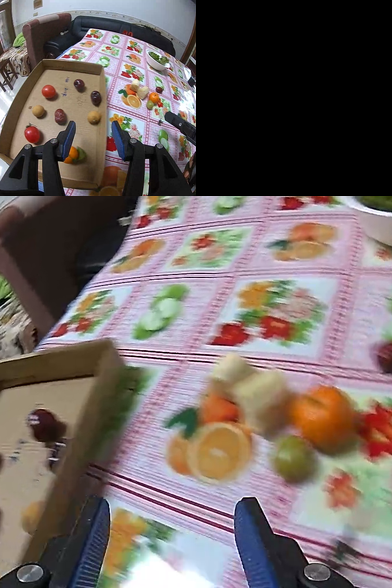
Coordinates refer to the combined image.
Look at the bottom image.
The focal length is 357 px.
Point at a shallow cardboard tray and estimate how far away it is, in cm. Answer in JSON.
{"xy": [96, 386], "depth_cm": 27.0}
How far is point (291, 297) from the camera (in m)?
0.29
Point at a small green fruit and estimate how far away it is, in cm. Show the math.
Pixel: (294, 458)
Edges: (277, 475), (309, 444)
Span in pixels = √((309 − 277)² + (475 − 444)²) = 45 px
Actual span ≈ 2.5 cm
Distance = focal length × actual span / span in pixels = 357 × 2.5 / 45 = 19.8 cm
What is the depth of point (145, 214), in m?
0.53
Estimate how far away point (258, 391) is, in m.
0.21
